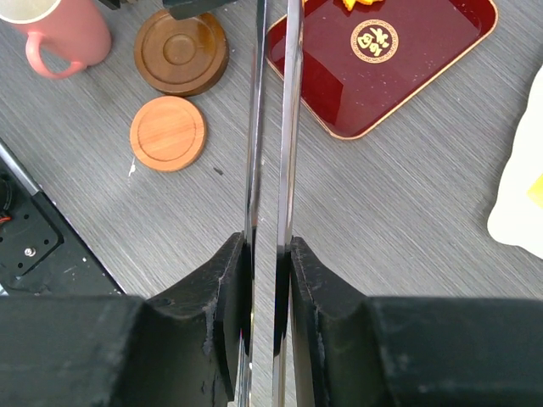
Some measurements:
The distance from the camera to point column 383, row 186 comes out to 375 mm.
A string stretched from point column 345, row 255 to point column 417, row 74 would measure 227 mm.
The distance of point column 178, row 240 from point column 440, row 190 is about 302 mm.
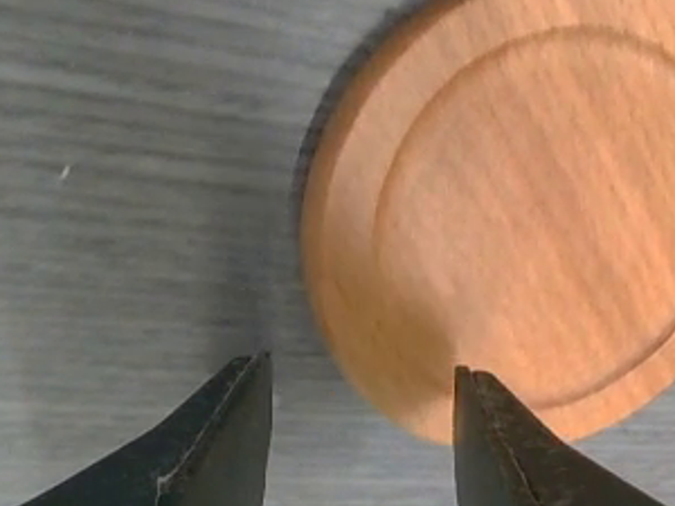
The distance from the camera to point column 320, row 295 comes out to 145 mm.
A string stretched from point column 320, row 295 to point column 430, row 372 would measure 25 mm.
The distance of point column 268, row 327 from point column 167, row 455 is about 52 mm.
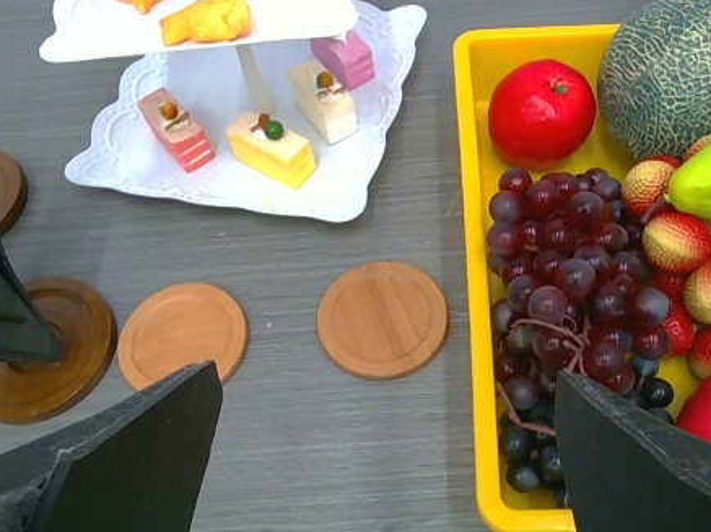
The distance from the camera to point column 191, row 244 comes out to 492 mm.
A string stretched from point column 357, row 82 to point column 69, row 288 would measure 279 mm.
The distance of point column 674, row 270 from point column 568, row 275 is about 88 mm.
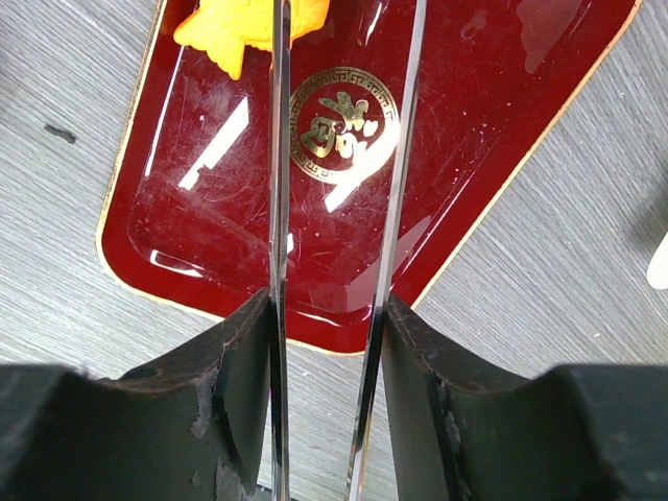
The distance from the camera to point column 617, row 50 comes out to 189 mm.
A string stretched from point column 103, row 348 to point column 264, row 97 would measure 187 mm.
The distance of point column 433, row 158 from point column 25, row 152 is about 195 mm.
